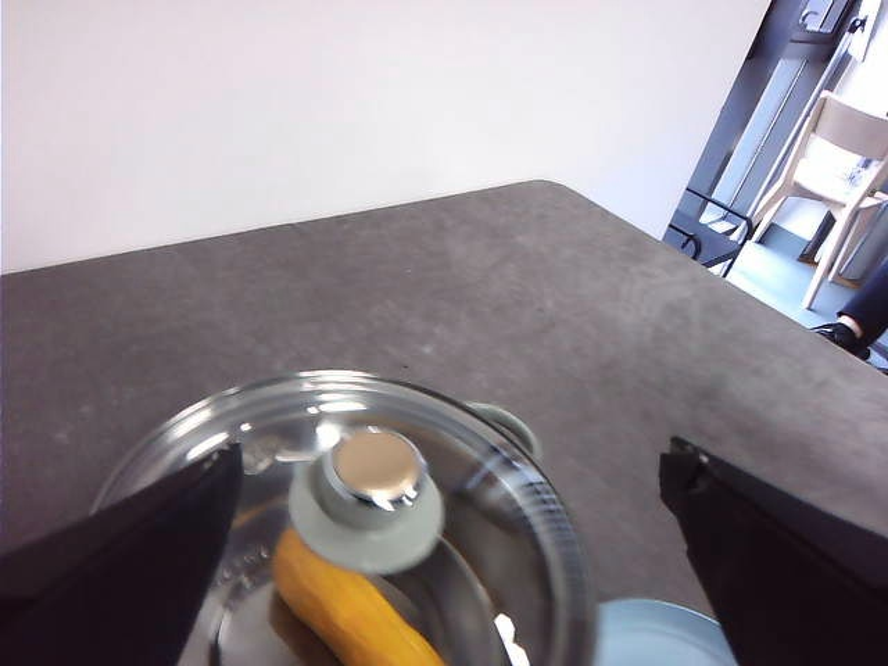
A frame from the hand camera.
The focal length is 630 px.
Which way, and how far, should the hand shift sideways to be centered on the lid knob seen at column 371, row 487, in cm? 3.6 centimeters to the left
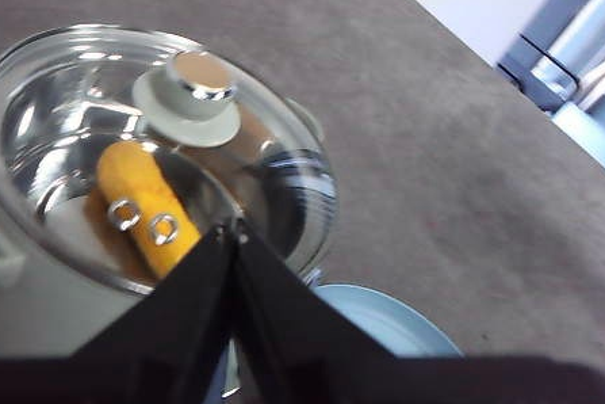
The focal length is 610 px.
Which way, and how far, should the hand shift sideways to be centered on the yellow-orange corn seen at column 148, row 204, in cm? 5.7 centimeters to the left
